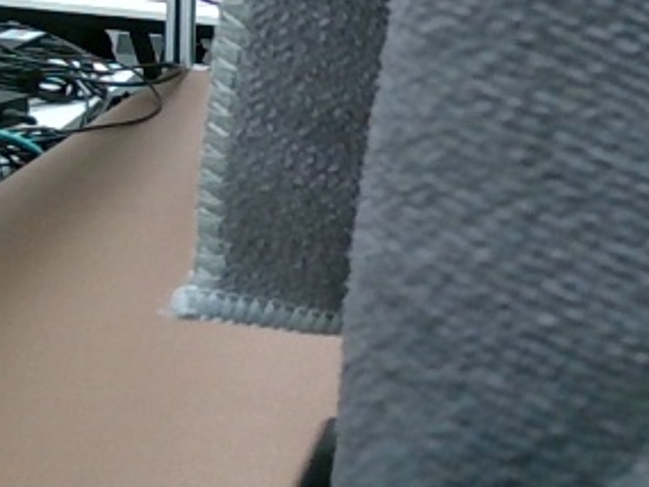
At which pixel can you see a grey cloth, and how far away, in centimetres? Write "None" for anything that's not in the picture.
Answer: (620,35), 9.6 centimeters
